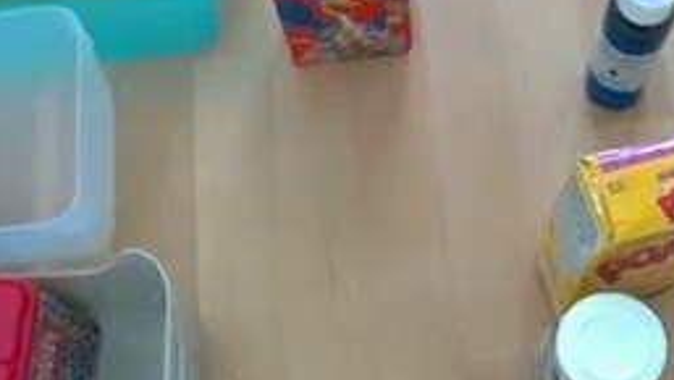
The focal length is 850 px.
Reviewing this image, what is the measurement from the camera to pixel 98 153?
0.48 m

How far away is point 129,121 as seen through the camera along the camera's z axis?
52.3 centimetres

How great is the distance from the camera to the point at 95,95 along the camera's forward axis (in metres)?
0.49

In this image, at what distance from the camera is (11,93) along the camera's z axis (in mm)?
537

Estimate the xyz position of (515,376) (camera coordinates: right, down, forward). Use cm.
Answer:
(9.5, 9.9, 43.6)

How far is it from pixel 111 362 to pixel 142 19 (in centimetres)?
19.2

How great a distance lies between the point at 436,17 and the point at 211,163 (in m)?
0.16

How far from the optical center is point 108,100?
51.6 centimetres

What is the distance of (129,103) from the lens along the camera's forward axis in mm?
528

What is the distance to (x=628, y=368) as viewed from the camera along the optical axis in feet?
1.07

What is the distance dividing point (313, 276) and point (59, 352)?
13.6 centimetres

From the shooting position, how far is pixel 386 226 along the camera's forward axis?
18.83 inches

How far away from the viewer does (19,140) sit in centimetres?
52.6

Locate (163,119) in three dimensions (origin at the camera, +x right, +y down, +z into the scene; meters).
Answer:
(-0.101, -0.040, 0.521)

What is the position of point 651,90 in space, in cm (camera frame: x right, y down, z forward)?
(18.6, -5.8, 49.2)

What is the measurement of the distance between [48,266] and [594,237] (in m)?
0.30

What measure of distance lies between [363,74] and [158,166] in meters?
0.13
